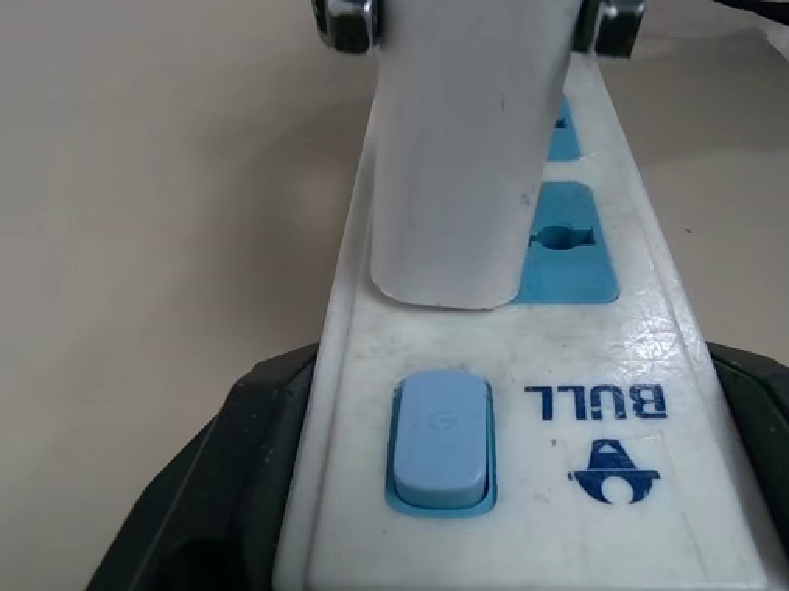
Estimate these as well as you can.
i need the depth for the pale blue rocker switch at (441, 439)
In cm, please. around 7.4 centimeters
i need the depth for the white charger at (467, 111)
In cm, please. around 7.0 centimeters
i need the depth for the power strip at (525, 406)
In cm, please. around 8.2 centimeters
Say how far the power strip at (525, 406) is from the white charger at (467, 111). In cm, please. around 3.8 centimeters
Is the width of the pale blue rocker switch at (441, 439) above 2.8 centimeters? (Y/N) N
